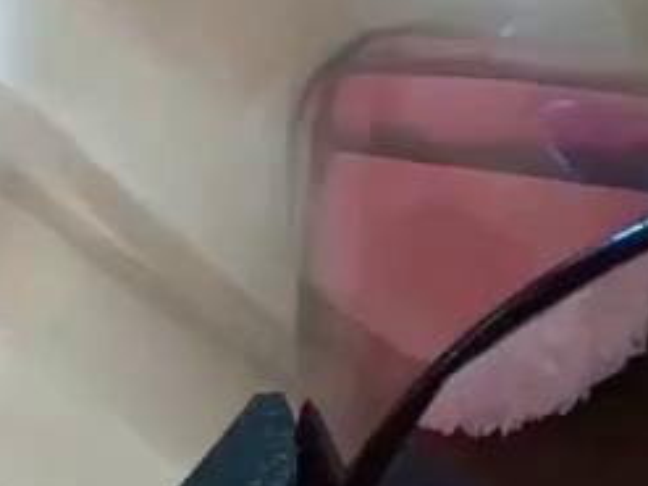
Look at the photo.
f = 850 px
Camera distance of point x=166, y=266, in inches?
=> Estimated at 9.1 inches.
How much distance separates the camera from point x=402, y=82, in inches?
=> 8.5 inches from the camera.
How far does point x=237, y=111 lie from the point of view of this shot, in inches?
=> It's about 8.7 inches away.
